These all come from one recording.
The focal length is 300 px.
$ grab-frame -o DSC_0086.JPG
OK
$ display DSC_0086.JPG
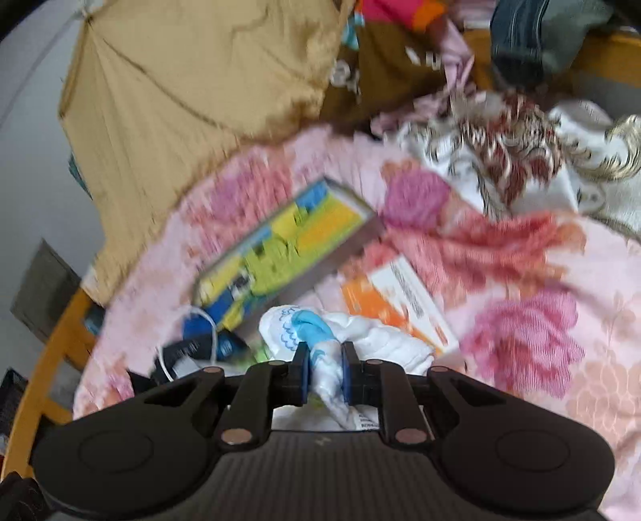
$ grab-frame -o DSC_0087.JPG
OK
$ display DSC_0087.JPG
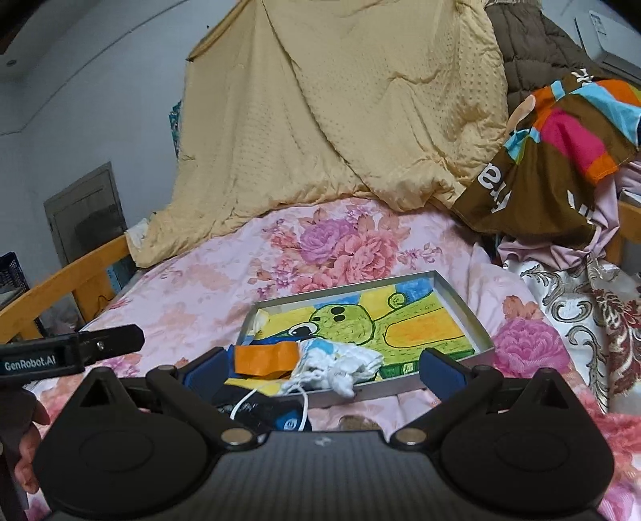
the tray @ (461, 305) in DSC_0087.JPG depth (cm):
42.0
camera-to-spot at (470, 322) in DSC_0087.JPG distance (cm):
38.7
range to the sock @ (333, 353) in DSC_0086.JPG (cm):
12.8
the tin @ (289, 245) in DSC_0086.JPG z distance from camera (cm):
52.1
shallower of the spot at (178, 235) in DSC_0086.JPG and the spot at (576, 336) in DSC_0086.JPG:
spot at (576, 336) in DSC_0086.JPG
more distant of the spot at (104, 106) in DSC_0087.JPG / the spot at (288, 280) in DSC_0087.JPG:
spot at (104, 106) in DSC_0087.JPG
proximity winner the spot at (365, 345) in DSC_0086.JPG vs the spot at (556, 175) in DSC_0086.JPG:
spot at (365, 345) in DSC_0086.JPG
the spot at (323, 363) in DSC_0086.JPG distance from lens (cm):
12.4
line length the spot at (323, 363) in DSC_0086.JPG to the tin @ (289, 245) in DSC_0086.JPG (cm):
41.3
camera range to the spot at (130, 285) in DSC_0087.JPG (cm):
64.7
